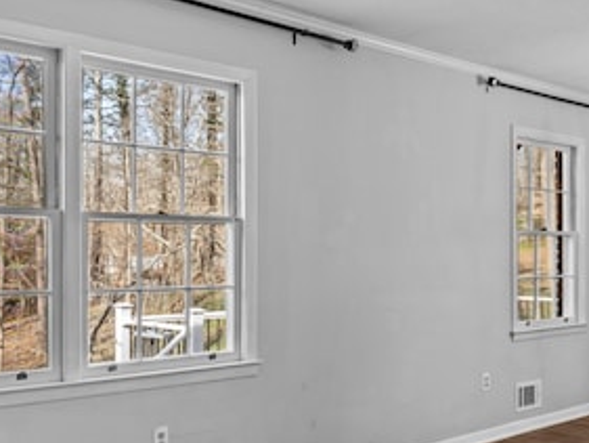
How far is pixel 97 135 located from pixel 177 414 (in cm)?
145

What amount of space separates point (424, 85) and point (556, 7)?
123 centimetres

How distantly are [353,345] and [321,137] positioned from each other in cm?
130

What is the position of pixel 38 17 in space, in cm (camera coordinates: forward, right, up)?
(382, -113, 91)

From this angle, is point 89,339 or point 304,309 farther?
point 304,309

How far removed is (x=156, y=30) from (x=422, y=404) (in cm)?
293

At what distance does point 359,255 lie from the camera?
4997mm

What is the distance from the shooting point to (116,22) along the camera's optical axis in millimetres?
4053

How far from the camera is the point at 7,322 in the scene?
12.3ft

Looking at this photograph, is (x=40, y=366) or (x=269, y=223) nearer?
(x=40, y=366)

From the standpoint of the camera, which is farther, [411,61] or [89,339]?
[411,61]

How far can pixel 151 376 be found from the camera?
13.4 ft

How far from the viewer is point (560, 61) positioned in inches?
221

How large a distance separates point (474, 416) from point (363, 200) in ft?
6.28

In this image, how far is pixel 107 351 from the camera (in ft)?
13.2

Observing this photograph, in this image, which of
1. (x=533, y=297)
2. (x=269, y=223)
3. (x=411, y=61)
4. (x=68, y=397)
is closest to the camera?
(x=68, y=397)

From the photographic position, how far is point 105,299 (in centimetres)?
403

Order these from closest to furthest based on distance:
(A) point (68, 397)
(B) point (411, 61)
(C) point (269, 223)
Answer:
(A) point (68, 397) → (C) point (269, 223) → (B) point (411, 61)

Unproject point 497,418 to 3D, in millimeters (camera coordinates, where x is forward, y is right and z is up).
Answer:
(5843, 1555, -1509)

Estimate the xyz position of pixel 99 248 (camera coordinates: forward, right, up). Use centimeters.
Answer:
(402, -93, -14)

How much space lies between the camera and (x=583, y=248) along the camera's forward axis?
6691 millimetres

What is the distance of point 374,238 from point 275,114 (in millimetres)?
1054

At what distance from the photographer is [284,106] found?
4.66 meters
